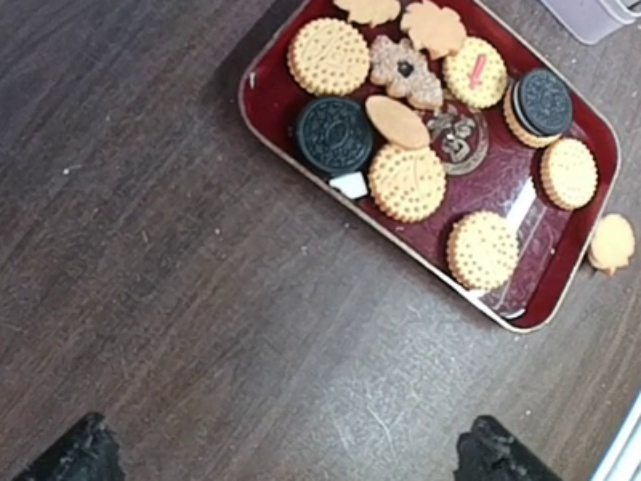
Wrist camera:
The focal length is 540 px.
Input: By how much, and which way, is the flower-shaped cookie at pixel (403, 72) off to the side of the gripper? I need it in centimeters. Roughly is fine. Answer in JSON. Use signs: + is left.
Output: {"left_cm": -7}
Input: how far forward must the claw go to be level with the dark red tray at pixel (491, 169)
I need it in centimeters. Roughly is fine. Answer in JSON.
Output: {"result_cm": 24}
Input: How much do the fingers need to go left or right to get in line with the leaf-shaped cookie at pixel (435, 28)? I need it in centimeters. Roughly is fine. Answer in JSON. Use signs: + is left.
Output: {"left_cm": -9}
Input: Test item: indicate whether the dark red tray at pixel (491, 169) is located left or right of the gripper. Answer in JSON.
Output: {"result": "right"}
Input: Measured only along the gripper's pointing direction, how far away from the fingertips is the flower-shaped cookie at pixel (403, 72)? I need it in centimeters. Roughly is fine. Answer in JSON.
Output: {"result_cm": 25}
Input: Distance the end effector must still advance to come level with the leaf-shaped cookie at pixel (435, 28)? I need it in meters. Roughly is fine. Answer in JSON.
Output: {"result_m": 0.27}
